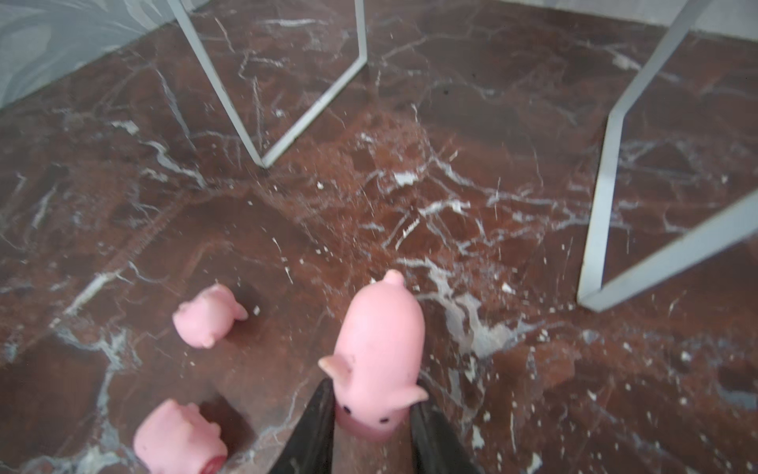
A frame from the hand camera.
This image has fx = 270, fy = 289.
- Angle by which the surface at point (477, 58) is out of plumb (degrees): 90°
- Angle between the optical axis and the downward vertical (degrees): 33°
